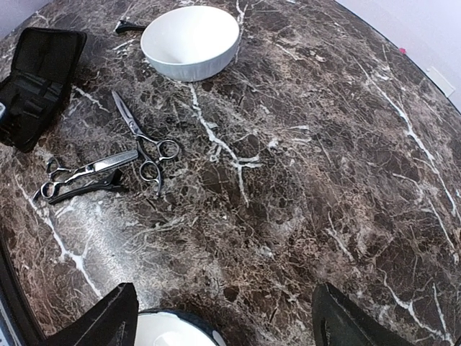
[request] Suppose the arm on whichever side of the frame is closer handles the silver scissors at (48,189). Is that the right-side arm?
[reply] no
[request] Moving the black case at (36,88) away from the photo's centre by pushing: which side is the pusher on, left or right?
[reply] right
